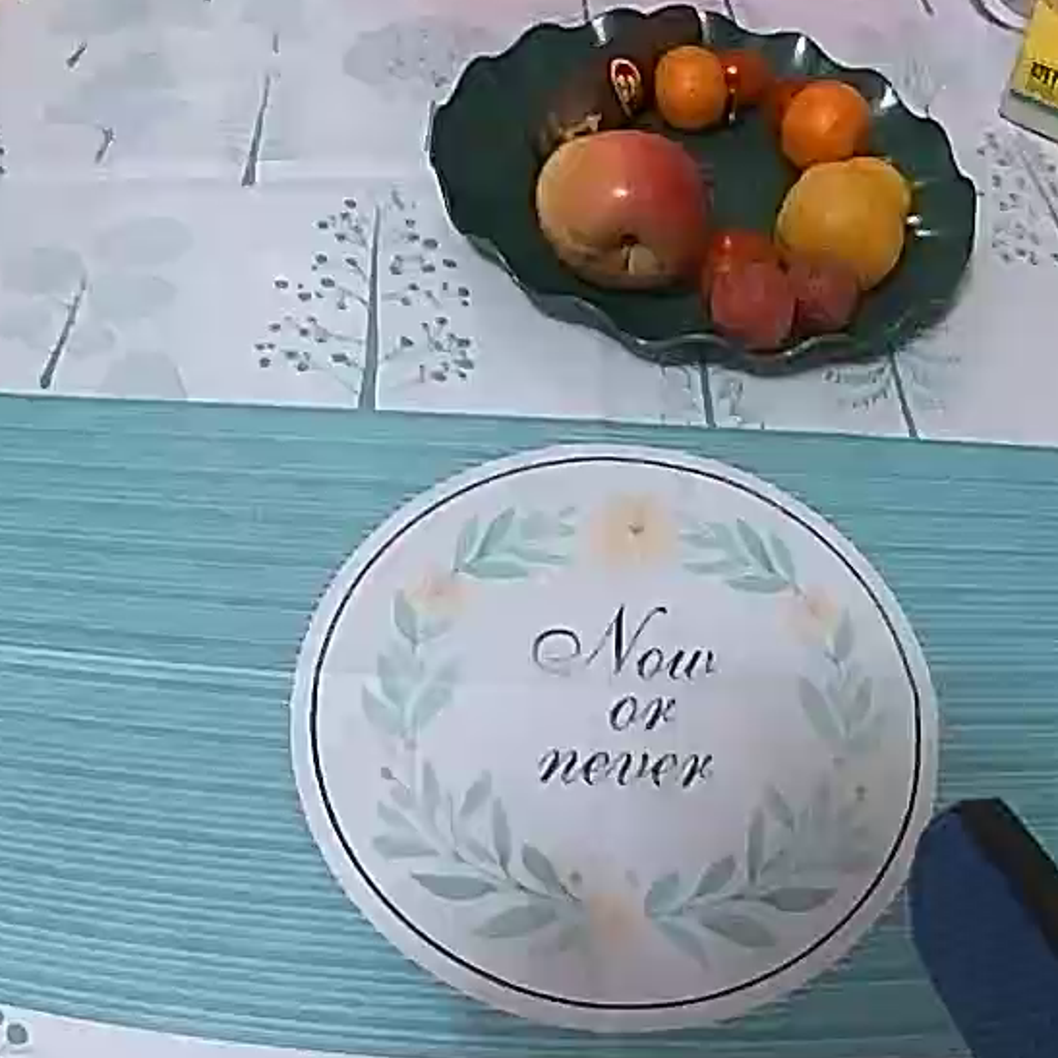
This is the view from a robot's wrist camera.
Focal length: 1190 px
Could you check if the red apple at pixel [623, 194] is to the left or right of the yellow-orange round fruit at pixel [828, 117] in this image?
Left.
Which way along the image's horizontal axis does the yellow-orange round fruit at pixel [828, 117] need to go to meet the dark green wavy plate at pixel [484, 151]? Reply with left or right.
Left.
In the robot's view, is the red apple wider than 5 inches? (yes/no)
No.
